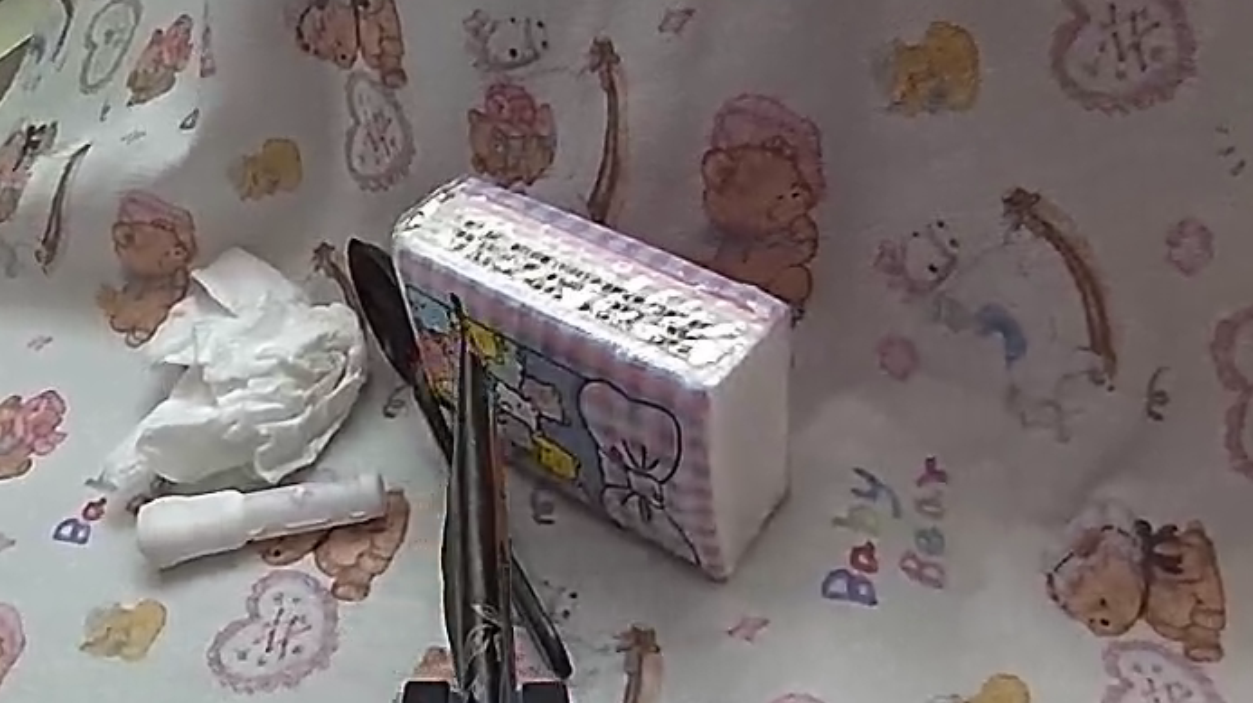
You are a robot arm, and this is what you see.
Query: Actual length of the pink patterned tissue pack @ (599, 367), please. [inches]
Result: 3.2 inches
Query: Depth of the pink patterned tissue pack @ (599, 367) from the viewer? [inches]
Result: 7.0 inches
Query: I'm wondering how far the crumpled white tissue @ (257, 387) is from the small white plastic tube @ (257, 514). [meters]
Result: 0.028 meters
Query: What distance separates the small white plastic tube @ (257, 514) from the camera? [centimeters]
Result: 22.4 centimeters
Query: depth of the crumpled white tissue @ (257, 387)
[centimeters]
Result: 23.3 centimeters
